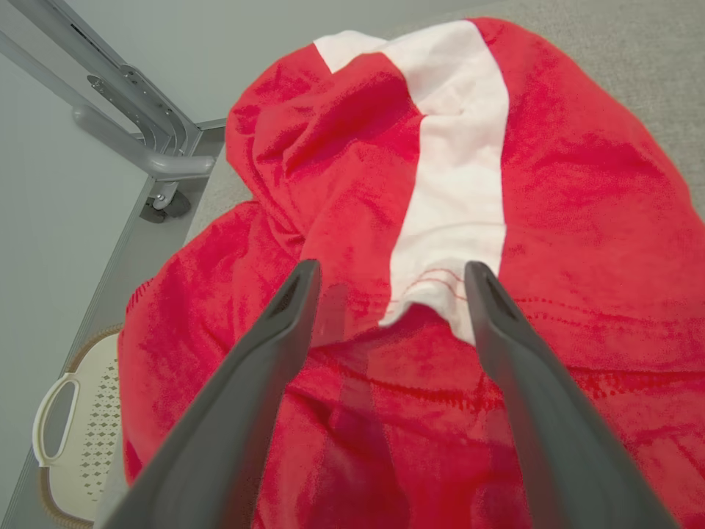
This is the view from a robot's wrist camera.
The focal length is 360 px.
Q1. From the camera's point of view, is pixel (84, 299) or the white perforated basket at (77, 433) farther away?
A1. pixel (84, 299)

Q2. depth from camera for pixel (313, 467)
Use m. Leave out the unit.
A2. 0.114

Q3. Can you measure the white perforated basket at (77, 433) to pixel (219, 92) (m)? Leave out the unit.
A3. 0.611

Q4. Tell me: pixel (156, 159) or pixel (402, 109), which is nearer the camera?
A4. pixel (402, 109)

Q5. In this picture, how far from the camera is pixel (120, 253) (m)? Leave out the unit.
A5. 0.727

